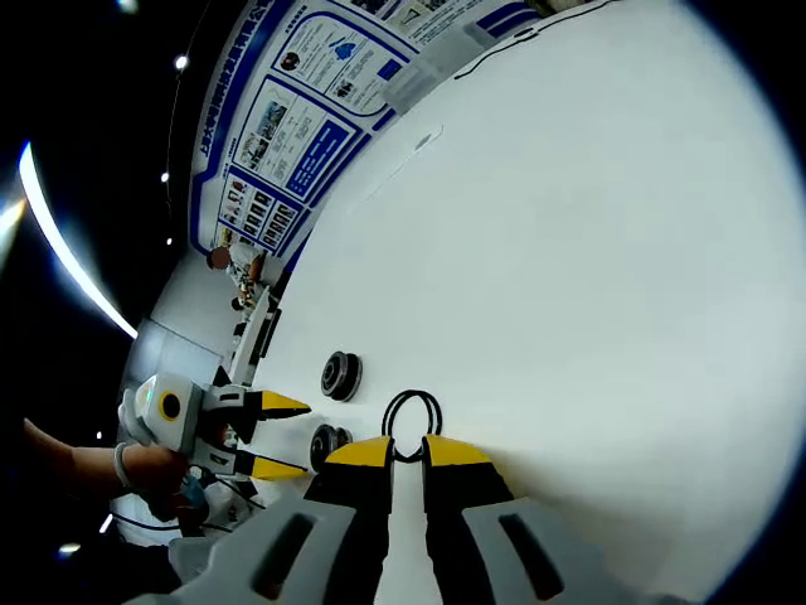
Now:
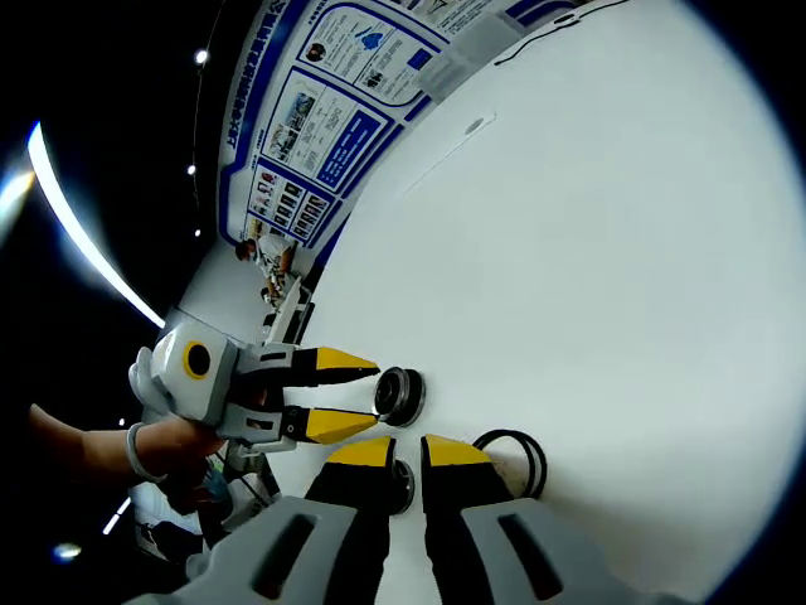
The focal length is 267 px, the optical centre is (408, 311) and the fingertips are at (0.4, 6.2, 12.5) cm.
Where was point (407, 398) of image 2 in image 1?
[345, 375]
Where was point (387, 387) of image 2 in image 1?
[330, 368]
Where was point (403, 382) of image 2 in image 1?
[343, 363]
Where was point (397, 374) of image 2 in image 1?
[339, 357]
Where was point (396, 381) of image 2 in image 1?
[337, 362]
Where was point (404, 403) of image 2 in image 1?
[343, 379]
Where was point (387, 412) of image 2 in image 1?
[330, 388]
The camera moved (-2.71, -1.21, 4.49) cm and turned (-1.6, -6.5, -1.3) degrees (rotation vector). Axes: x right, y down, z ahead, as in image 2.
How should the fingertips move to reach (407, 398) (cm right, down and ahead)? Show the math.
Match in image 1: (345, 375)
Lens distortion: small
Corrected for the turn = (345, 375) rotated by (1.6, 6.5, 1.3) degrees = (375, 365)
Shift in y = 365 − 398 = -33 px
Pixels from centre = 365 − 311 = 54 px
Depth = (focal length × move down − pixels from centre × move ahead) ÷ shift = (267 × (-1.21) − 54 × 4.49) ÷ (-33) = (-323.07 − 242.46) ÷ (-33) = -565.53 ÷ (-33) = 17.1 cm
Right of the camera = (x − centre x) × depth ÷ focal length = (407 − 408) × 17.1 ÷ 267 = -0.1 cm
Down from the camera = (y − centre y) × depth ÷ focal length = (398 − 311) × 17.1 ÷ 267 = 5.6 cm
From the fingertips = (right, down, depth) − fingertips = (-0.1, 5.6, 17.1) − (0.4, 6.2, 12.5) = (-0.5, -0.6, 4.6) cm
Would closing now pinch that exact spot? no
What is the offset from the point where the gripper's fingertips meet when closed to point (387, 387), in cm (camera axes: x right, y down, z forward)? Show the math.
Match in image 1: (330, 368)
Lens distortion: small
Corrected for the turn = (330, 368) rotated by (1.6, 6.5, 1.3) degrees = (361, 357)
Shift in y = 357 − 387 = -30 px
Pixels from centre = 357 − 311 = 46 px
Depth = (focal length × move down − pixels from centre × move ahead) ÷ shift = (267 × (-1.21) − 46 × 4.49) ÷ (-30) = (-323.07 − 206.54) ÷ (-30) = -529.61 ÷ (-30) = 17.7 cm
Right of the camera ≈ -1.4 cm
Down from the camera ≈ 5.2 cm
From the fingertips = (right, down, depth) − fingertips = (-1.4, 5.2, 17.7) − (0.4, 6.2, 12.5) = (-1.8, -1.0, 5.2) cm
Would closing now pinch that exact spot? no
